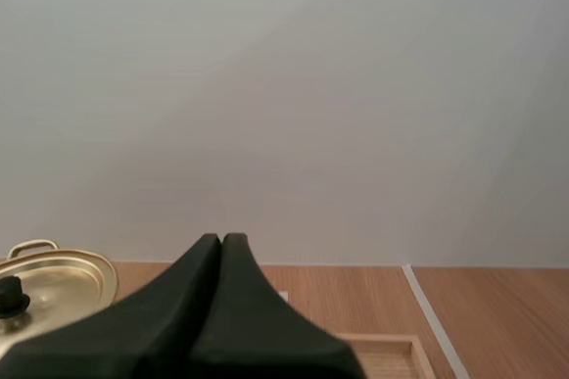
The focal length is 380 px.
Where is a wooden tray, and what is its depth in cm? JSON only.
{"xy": [391, 356], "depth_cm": 35.5}
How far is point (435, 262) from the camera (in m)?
0.507
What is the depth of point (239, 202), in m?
0.499
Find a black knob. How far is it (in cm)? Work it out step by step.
Location: (12, 301)
Edges: (1, 278), (13, 315)
Apparent span = √((13 - 1)² + (315 - 278)²) = 39 px
Actual span ≈ 3.3 cm
Depth = focal length × actual span / apparent span = 380 × 3.3 / 39 = 32.2 cm
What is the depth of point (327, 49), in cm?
43.6
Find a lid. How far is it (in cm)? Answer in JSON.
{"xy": [31, 295], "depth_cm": 34.7}
